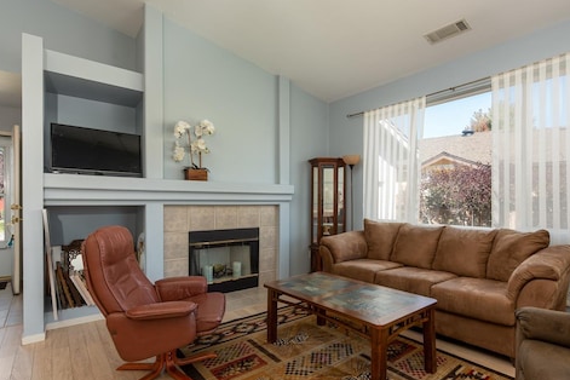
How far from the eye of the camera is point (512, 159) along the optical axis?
9.22 feet

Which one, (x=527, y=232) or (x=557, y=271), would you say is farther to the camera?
(x=527, y=232)

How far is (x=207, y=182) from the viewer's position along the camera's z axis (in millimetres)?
3716

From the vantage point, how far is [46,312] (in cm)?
313

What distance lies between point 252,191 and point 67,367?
2.40 meters

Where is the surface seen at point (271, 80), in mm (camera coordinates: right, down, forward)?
(-146, -1489, 4475)

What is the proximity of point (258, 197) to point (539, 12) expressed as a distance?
3.38 metres

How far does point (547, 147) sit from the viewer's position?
8.47ft

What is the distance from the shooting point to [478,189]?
10.6 ft

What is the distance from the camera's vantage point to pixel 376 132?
13.8 feet

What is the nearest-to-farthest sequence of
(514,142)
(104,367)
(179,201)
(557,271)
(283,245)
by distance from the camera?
(557,271), (104,367), (514,142), (179,201), (283,245)

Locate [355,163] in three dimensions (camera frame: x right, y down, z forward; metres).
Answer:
(1.04, -0.36, 4.48)

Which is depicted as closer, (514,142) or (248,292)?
(514,142)

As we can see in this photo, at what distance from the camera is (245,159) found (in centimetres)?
421

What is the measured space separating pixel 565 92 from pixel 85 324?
15.8ft

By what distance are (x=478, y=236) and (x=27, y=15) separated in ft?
16.6

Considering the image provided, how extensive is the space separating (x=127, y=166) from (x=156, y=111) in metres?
0.66

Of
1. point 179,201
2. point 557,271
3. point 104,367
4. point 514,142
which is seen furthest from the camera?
point 179,201

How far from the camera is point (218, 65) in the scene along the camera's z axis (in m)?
4.07

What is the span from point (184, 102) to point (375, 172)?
252 centimetres

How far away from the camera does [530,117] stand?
270cm

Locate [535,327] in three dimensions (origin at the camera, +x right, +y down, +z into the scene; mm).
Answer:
(1207, 661, 1336)

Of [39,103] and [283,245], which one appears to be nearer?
[39,103]
